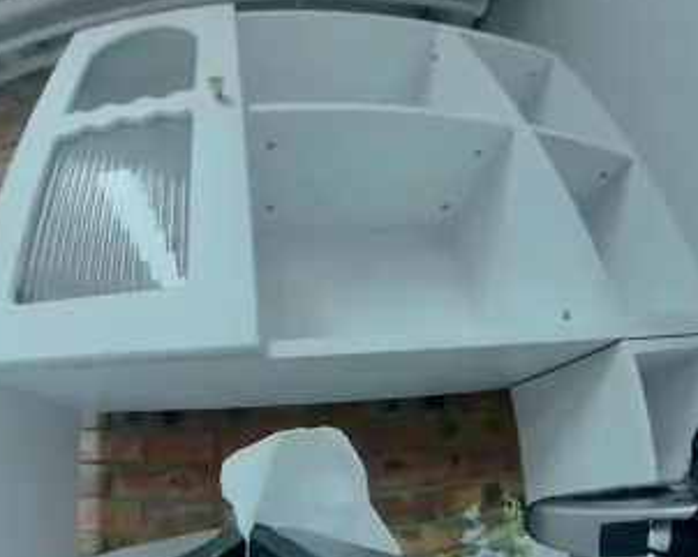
> For this photo, is the spot at 375,340 or the white tissue at 299,484 closer to the camera?
(1) the white tissue at 299,484
(2) the spot at 375,340
(1)
> Of the spot at 366,296 and the spot at 227,375, which lies nearer to the camera?
(1) the spot at 227,375
(2) the spot at 366,296
(1)
> how far is the white tissue at 299,484 from the spot at 456,296 in real life
(1) 79.5 cm
(2) 56.7 cm
(2)
